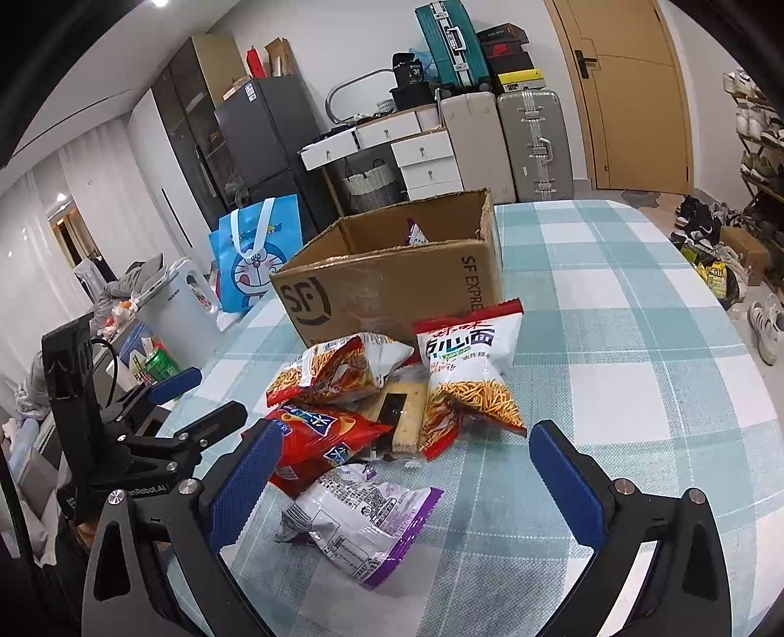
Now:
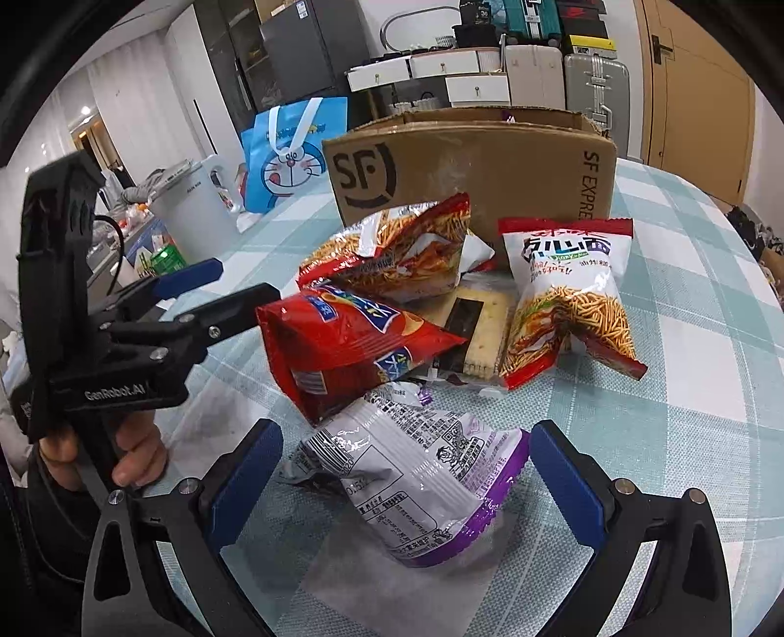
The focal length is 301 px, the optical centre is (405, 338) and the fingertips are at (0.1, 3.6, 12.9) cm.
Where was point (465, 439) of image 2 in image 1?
[384, 499]
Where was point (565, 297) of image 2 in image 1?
[448, 390]
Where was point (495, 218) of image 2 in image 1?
[409, 322]
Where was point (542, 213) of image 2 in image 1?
[443, 311]
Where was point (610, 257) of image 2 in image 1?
[493, 343]
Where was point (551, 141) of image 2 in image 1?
[434, 256]
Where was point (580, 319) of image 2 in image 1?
[465, 403]
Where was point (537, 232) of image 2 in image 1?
[437, 332]
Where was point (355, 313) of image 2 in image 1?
[304, 426]
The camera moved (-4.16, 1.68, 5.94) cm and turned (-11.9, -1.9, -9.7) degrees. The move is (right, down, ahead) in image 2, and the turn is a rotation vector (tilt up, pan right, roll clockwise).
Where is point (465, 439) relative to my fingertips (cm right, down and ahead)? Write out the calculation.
In image 1: (384, 499)
Lens distortion: too large to triangulate
Depth ≈ 10.4 cm
Right of the camera ≈ 2.2 cm
Down from the camera ≈ 3.7 cm
Offset = (right, down, depth) - fingertips = (2.2, 3.7, 10.4) - (0.1, 3.6, 12.9) = (2.1, 0.1, -2.5) cm
Would the fingertips close on that exact spot? maybe
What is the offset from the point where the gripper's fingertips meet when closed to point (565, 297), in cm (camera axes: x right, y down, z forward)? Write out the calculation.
In image 1: (448, 390)
Lens distortion: too large to triangulate
Depth ≈ 12.0 cm
Right of the camera ≈ 7.1 cm
Down from the camera ≈ -1.8 cm
Offset = (right, down, depth) - fingertips = (7.1, -1.8, 12.0) - (0.1, 3.6, 12.9) = (7.0, -5.4, -0.9) cm
Would the fingertips close on that exact spot? no
